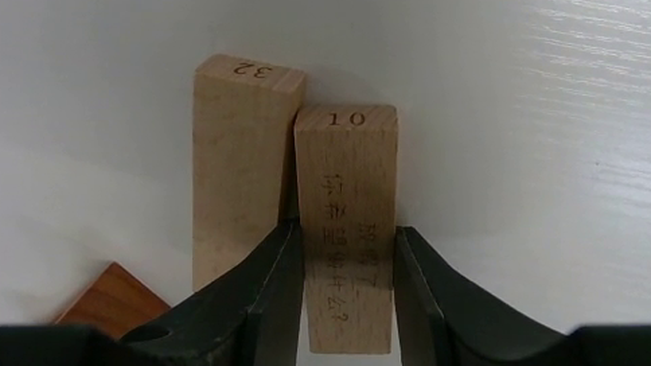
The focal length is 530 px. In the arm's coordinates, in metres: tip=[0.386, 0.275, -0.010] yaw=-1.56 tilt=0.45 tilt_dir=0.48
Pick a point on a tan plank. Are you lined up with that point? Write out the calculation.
Tan plank: at (343, 141)
Going straight down, the gripper lands at: (345, 235)
Gap right in the picture ≈ 0.001 m
Gap up in the picture ≈ 0.033 m
Picture right, in the arm's axes = (cos(yaw), sin(yaw)) = (cos(-1.56), sin(-1.56)) = (0.011, -1.000)
Picture up, in the arm's axes = (-sin(yaw), cos(yaw)) = (1.000, 0.011)
Move = gap right * picture right + gap up * picture up = 0.001 * (0.011, -1.000) + 0.033 * (1.000, 0.011) = (0.033, -0.001) m
Goal = tip + move = (0.386, 0.275) + (0.033, -0.001) = (0.419, 0.274) m
Distance to move = sqrt(0.033^2 + (-0.001)^2) = 0.033 m
Lined up (within 0.02 m)? 0.033 >= 0.02, so no
